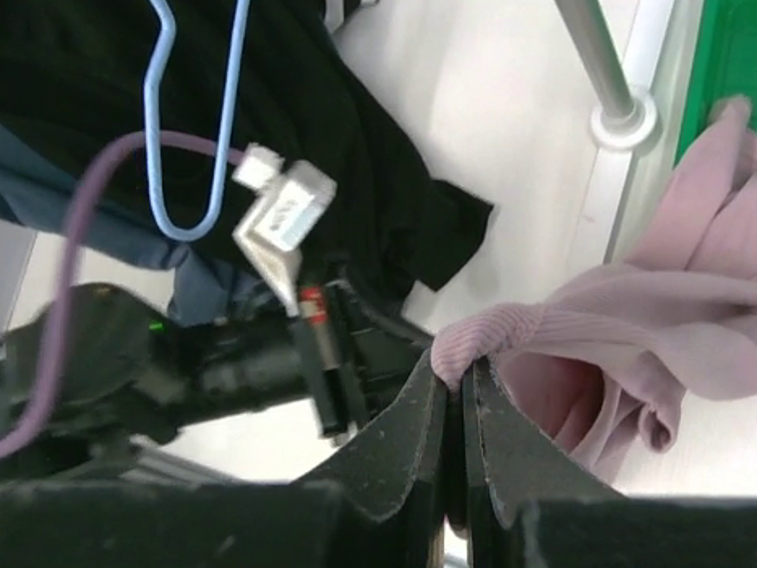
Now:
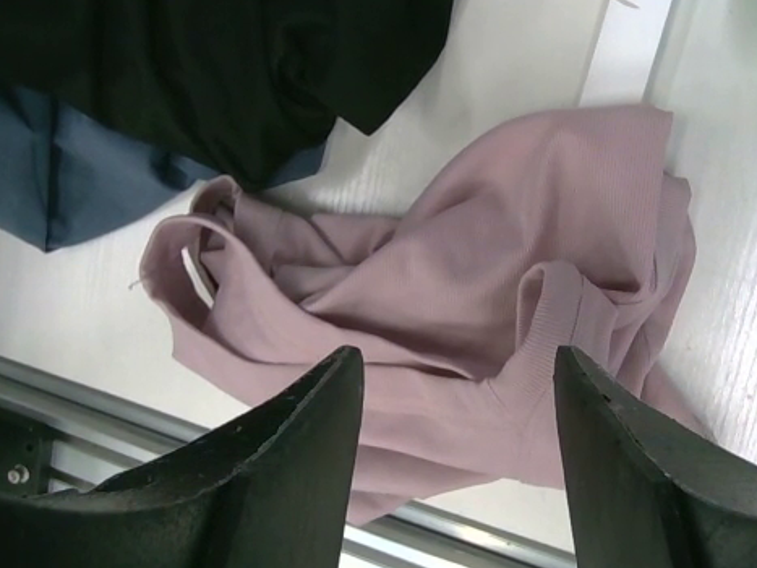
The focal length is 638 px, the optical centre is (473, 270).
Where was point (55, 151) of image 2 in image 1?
[229, 303]
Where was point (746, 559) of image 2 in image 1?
on the gripper
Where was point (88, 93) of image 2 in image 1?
hidden
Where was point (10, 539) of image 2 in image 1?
on the gripper
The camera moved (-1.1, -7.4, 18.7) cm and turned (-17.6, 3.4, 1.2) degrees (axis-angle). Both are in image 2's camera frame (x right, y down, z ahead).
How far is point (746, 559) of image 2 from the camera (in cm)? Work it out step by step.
In image 1: it moves with the camera, so can't triangulate
Depth ~ 5.0 cm
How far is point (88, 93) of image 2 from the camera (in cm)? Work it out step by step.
In image 1: hidden, so can't triangulate
Depth ~ 35.2 cm
